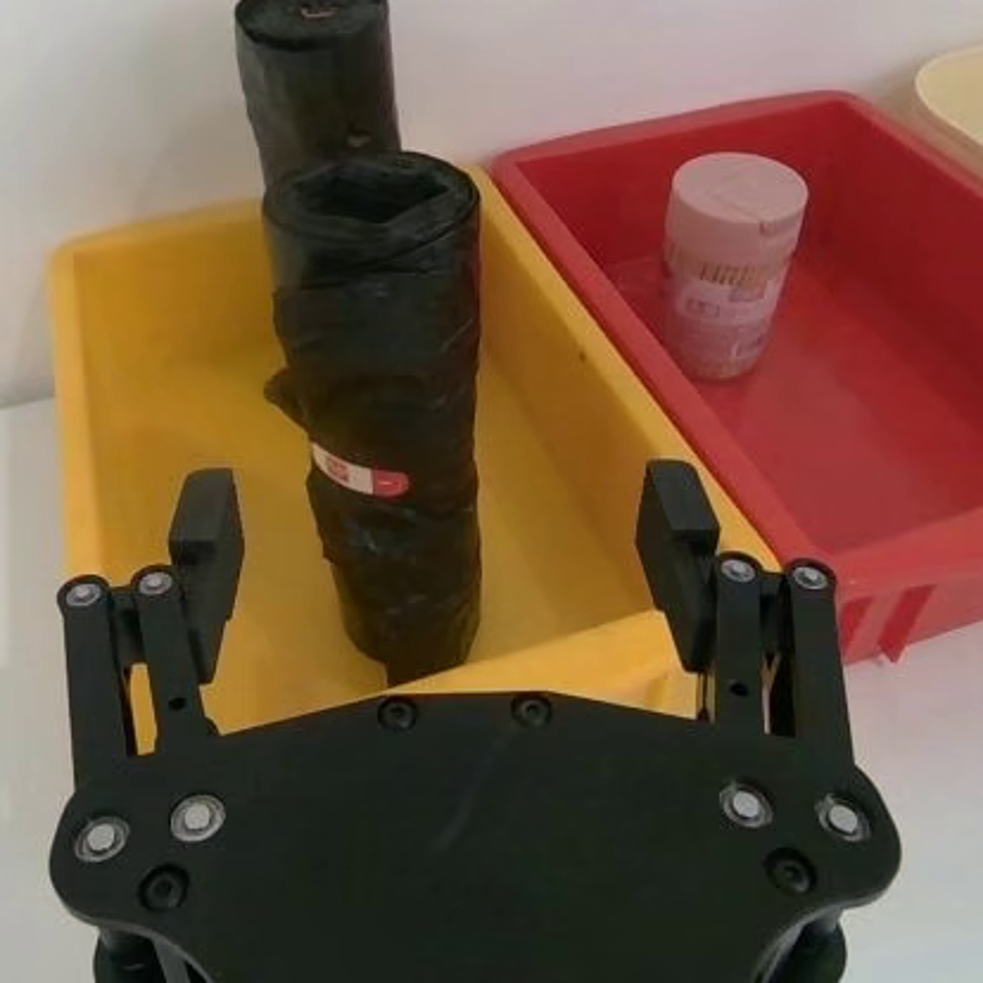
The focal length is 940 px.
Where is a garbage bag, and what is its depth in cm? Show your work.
Pixel: (381, 390)
Edge pixels: (297, 417), (471, 417)
Apparent size = 471 - 297 = 174 px
True size ≈ 4.4 cm
Depth = focal length · true size / apparent size = 940 · 4.4 / 174 = 23.8 cm
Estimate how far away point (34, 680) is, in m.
0.304
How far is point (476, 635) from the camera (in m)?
0.309
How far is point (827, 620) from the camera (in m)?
0.144
